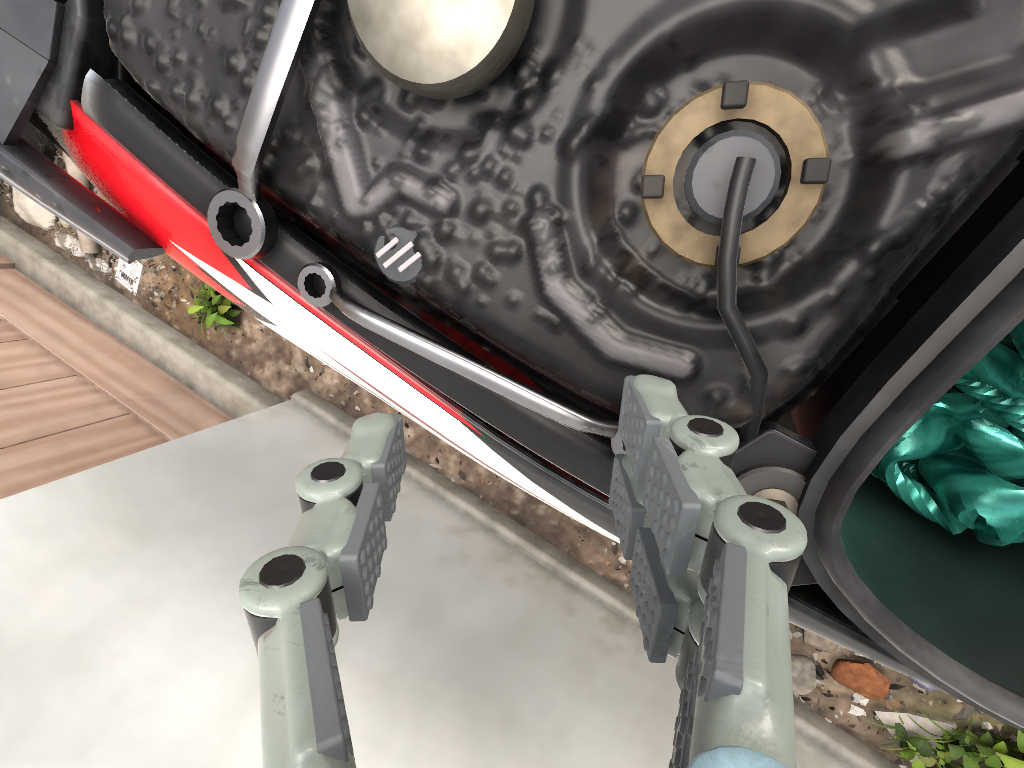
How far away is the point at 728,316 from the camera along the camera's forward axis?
0.160m

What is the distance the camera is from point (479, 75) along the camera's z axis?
0.504ft

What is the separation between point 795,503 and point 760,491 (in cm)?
1.2

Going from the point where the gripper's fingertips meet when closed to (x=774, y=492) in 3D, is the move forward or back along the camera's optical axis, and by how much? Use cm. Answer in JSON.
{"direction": "forward", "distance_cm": 3.5}

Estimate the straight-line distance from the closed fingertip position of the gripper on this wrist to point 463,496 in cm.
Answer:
93.5

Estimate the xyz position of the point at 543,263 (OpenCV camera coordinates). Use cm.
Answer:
(1.1, -4.1, 17.2)

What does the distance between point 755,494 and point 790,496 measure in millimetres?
11

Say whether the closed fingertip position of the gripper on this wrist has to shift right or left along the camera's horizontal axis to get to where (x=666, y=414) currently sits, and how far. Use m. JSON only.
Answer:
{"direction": "right", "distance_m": 0.037}

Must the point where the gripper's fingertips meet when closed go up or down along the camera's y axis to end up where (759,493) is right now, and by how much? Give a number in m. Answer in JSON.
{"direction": "down", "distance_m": 0.019}

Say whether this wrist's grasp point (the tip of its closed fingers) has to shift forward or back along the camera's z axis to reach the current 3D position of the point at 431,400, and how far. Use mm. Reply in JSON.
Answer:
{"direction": "forward", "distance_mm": 63}

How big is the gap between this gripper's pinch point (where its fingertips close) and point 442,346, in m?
0.055

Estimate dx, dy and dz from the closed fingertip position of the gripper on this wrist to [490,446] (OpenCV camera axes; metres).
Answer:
(-0.009, 0.005, 0.064)

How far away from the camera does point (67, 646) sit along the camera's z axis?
567 millimetres

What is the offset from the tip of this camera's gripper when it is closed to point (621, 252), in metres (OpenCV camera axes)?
(0.037, -0.065, 0.028)

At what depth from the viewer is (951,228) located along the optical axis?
16.7 cm

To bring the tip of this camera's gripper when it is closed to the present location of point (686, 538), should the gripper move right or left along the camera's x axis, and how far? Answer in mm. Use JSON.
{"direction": "right", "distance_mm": 33}

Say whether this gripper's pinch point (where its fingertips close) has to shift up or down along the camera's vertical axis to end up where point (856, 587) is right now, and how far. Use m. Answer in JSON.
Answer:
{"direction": "down", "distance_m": 0.048}

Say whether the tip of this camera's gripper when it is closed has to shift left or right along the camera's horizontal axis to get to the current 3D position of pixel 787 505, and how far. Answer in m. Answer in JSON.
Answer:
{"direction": "right", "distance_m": 0.097}

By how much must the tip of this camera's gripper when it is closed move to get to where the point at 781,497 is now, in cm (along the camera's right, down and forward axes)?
(9.5, 2.0, 3.4)
